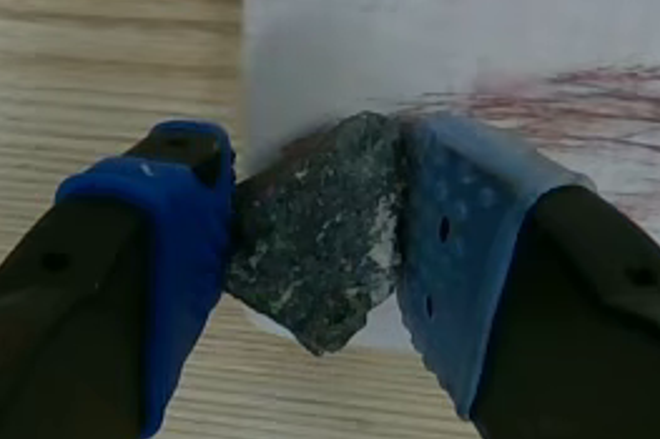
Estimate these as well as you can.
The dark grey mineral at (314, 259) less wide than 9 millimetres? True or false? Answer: False
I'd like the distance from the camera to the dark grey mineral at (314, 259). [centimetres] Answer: About 12.9 centimetres
